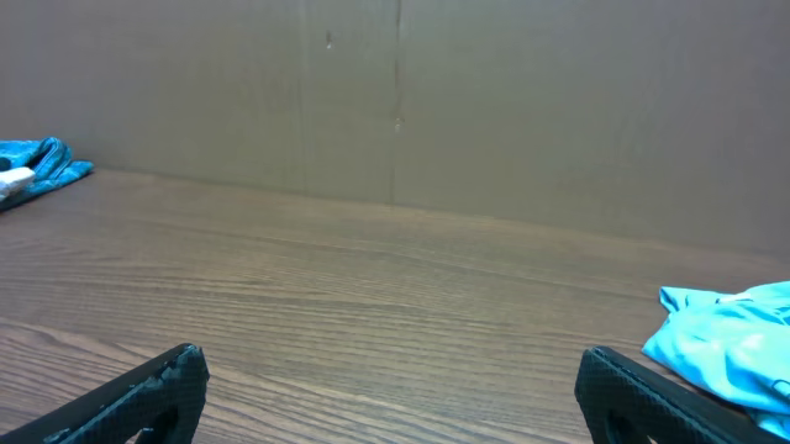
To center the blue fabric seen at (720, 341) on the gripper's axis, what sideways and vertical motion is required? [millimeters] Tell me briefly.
It's 277 millimeters right and 161 millimeters down.

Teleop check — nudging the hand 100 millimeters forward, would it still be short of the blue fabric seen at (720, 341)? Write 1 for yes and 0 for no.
1

